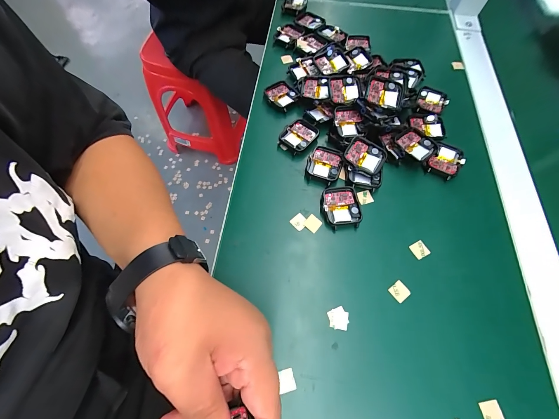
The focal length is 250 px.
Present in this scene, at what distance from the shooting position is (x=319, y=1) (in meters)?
0.450

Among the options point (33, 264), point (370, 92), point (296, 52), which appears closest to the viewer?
point (33, 264)

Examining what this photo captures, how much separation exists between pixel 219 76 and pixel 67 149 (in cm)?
46.9

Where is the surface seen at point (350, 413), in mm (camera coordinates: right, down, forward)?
(56, 160, 197)

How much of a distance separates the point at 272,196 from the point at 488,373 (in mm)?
246

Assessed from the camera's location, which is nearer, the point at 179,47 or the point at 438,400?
the point at 438,400

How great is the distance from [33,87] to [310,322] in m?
0.294

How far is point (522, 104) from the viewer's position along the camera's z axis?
4.153 ft

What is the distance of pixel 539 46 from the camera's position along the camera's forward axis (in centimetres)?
102.6

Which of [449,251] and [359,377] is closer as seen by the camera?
[359,377]

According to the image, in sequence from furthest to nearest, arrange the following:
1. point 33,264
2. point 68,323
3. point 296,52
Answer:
point 296,52, point 68,323, point 33,264

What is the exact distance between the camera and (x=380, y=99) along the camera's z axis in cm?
29.1

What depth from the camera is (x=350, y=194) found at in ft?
0.888

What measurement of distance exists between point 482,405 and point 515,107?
1.592 m

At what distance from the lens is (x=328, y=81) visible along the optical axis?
30.8cm

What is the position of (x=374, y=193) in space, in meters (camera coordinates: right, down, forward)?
(0.105, -0.018, 0.275)

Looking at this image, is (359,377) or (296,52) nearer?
(359,377)

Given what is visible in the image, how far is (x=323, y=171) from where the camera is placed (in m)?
0.283

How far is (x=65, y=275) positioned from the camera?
21.7 cm

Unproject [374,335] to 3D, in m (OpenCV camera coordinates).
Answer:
(0.083, 0.110, 0.220)

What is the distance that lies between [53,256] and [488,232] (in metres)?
0.399

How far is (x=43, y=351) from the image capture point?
0.203m

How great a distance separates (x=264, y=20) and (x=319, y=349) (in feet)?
2.744
